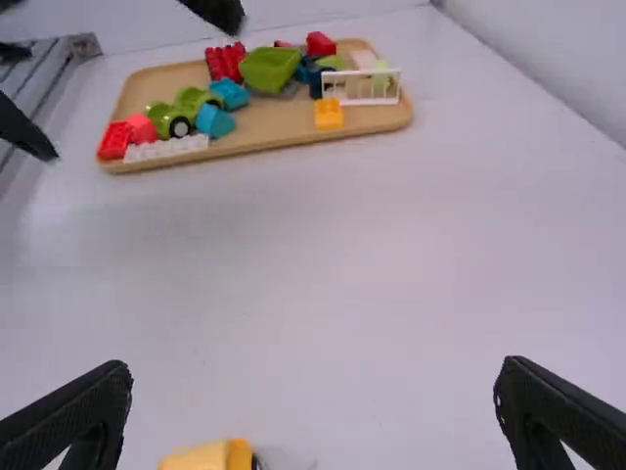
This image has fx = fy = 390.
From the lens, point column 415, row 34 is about 25.4 in away.
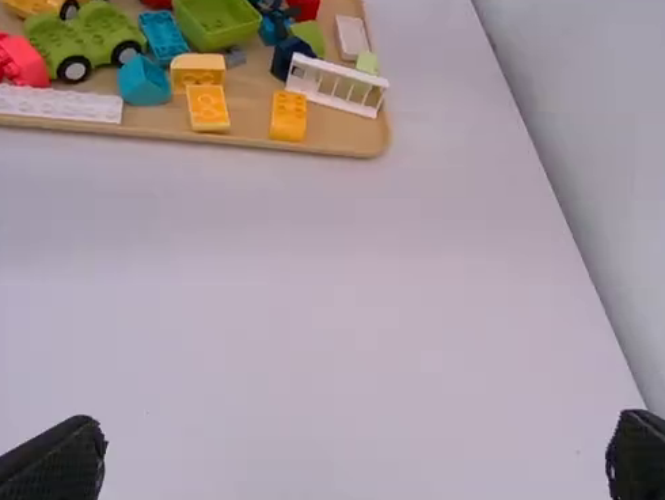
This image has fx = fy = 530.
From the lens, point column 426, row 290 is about 17.9 in away.
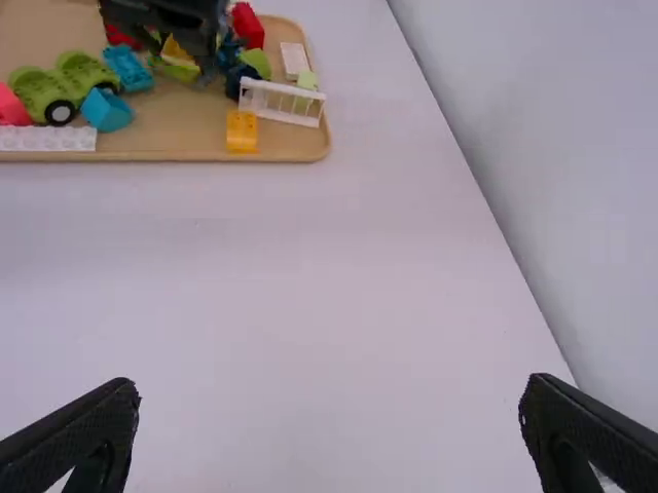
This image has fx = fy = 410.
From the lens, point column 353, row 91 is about 21.5 in away.
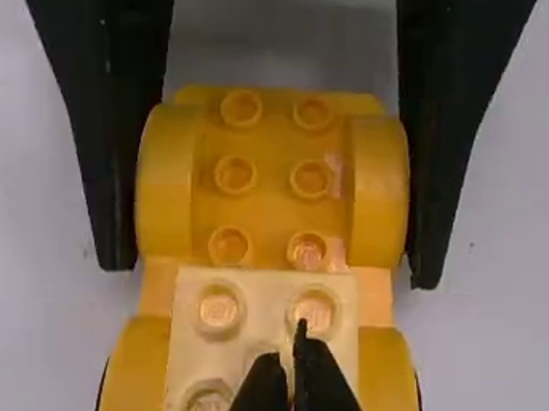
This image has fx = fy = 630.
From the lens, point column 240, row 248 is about 5.0 in away.
